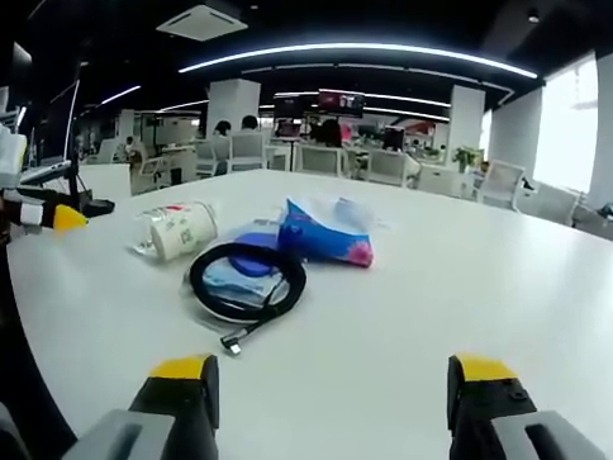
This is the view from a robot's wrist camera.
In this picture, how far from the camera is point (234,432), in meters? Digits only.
0.134

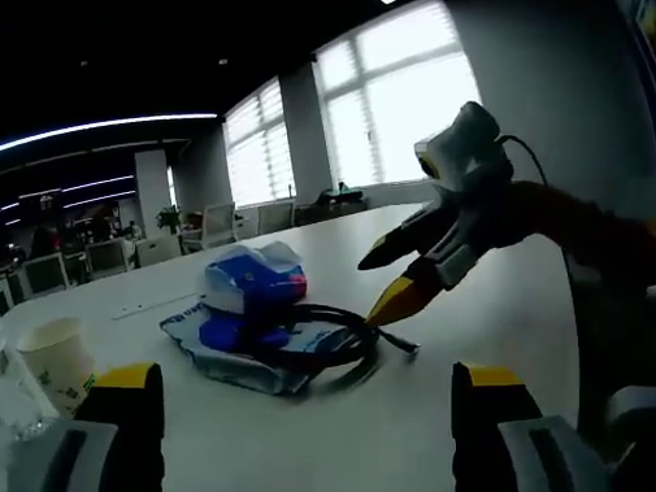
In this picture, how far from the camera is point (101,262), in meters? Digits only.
1.844

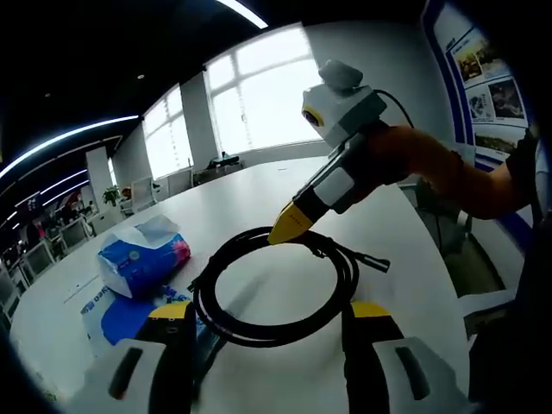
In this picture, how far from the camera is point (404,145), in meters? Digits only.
0.125

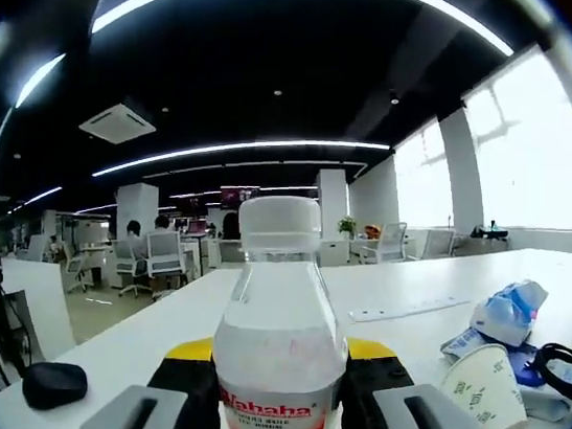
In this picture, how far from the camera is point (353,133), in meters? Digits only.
3.670

